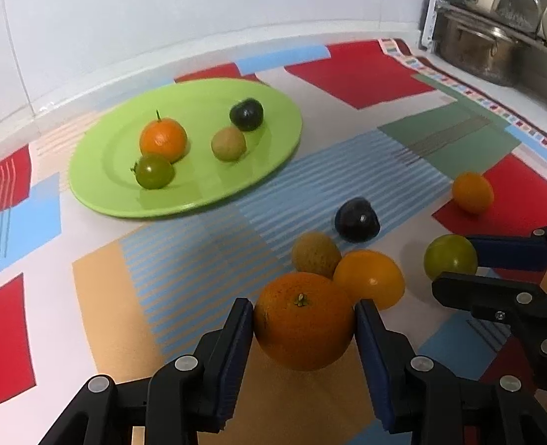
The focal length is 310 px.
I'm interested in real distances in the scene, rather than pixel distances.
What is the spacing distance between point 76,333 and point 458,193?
0.28 meters

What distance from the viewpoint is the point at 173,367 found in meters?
0.08

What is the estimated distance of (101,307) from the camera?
16.1cm

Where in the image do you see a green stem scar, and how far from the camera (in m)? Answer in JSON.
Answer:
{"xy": [301, 300], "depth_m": 0.110}

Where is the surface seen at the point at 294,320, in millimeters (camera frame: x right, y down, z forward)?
(7, 35, 106)

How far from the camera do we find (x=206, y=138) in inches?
10.47

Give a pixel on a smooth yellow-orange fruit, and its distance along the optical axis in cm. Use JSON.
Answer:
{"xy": [369, 279], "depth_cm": 13.9}

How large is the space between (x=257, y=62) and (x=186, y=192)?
0.27 metres

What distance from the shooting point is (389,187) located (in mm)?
222

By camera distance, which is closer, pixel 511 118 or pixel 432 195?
pixel 432 195

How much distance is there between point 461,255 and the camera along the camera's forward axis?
0.433 feet

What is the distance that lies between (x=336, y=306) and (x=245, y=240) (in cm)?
9.3

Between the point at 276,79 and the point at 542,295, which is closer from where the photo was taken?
the point at 542,295

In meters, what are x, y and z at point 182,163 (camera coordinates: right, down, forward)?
(-0.076, -0.048, 0.241)

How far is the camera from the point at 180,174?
0.761ft

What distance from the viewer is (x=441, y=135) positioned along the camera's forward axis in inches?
11.02

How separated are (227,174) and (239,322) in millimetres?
137

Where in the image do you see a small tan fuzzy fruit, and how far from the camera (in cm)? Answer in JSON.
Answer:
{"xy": [316, 252], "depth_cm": 15.8}

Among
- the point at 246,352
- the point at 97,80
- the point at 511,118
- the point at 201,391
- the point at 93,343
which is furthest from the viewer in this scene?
the point at 511,118

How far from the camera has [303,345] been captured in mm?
104

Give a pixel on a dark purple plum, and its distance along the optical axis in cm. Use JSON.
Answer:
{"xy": [357, 220], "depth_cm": 17.5}
